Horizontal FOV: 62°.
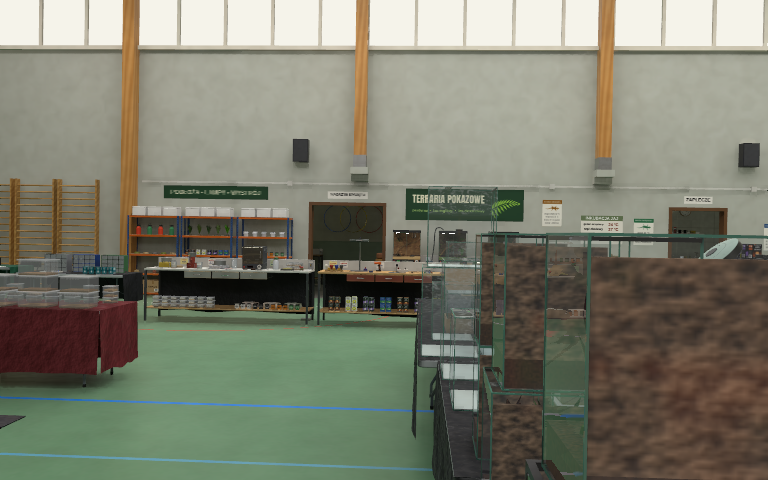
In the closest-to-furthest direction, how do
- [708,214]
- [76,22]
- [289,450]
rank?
[289,450], [76,22], [708,214]

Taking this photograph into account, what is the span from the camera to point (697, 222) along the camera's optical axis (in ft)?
58.014

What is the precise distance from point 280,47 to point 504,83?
503.8cm

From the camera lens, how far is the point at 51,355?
5.898m

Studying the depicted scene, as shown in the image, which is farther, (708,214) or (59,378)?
(708,214)

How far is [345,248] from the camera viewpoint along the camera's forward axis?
717.45 inches

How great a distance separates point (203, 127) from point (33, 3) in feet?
16.002

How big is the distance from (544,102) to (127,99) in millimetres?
9250

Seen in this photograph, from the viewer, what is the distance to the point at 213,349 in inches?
317.49

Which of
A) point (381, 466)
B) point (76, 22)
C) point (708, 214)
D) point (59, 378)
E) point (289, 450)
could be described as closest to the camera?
point (381, 466)

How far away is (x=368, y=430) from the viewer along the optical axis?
4867 millimetres

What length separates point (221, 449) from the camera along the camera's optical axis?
14.399ft

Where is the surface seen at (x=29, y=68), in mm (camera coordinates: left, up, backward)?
(8140, 3938, -14768)

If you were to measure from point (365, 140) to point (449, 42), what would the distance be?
2.873 metres

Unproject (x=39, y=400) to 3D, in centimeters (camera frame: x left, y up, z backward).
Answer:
(297.3, -138.5, -555.0)

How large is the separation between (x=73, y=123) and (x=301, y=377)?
11.038 meters

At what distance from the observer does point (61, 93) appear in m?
14.732

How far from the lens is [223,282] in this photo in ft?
36.212

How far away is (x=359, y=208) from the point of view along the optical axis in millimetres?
18192

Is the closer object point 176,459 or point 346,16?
point 176,459

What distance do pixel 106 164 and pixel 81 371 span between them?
9.926 m

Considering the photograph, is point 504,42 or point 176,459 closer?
point 176,459

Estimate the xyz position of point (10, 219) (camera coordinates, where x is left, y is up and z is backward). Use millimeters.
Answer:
(8527, 468, -14683)
